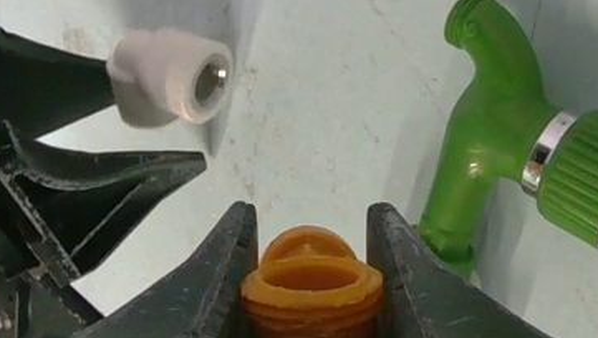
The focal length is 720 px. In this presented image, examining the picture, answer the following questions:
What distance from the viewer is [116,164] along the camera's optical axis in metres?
0.306

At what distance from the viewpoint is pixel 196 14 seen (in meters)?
0.347

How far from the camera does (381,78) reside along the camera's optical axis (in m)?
0.279

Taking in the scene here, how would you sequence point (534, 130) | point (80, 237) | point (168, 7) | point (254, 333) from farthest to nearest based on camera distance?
point (168, 7) > point (80, 237) > point (534, 130) > point (254, 333)

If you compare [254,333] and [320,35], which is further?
[320,35]

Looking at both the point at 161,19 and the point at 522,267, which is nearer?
the point at 522,267

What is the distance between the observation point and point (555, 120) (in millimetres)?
207

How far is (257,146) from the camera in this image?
335 millimetres

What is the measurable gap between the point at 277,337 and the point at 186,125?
271mm

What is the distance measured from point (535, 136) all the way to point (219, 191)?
188 millimetres

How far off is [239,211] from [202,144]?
0.227 meters

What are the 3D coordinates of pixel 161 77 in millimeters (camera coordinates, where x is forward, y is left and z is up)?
(325, 63, 42)

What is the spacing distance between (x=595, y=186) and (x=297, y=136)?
0.488 ft

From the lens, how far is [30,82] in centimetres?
32.6

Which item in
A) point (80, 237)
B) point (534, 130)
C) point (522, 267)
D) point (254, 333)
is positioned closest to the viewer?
point (254, 333)

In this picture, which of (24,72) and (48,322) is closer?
(24,72)

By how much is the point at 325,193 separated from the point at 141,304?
22.0cm

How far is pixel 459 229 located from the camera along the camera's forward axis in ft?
0.791

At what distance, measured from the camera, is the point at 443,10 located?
0.255 metres

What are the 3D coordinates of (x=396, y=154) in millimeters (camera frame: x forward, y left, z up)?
(282, -39, 6)

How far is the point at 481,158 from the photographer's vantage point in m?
0.225

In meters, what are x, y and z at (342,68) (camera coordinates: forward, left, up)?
(0.292, -0.018, 0.041)

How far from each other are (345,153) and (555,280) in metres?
0.099
